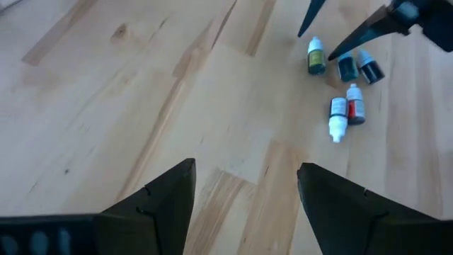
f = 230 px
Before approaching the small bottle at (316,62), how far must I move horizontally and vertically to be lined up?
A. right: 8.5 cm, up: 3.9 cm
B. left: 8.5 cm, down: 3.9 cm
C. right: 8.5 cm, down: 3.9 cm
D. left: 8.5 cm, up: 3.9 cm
A. right: 8.5 cm, up: 3.9 cm
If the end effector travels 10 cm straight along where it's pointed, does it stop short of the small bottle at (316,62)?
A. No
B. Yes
B. Yes
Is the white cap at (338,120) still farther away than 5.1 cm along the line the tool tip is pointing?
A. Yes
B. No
A. Yes
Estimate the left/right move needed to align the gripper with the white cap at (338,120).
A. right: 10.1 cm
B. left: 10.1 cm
A. right: 10.1 cm
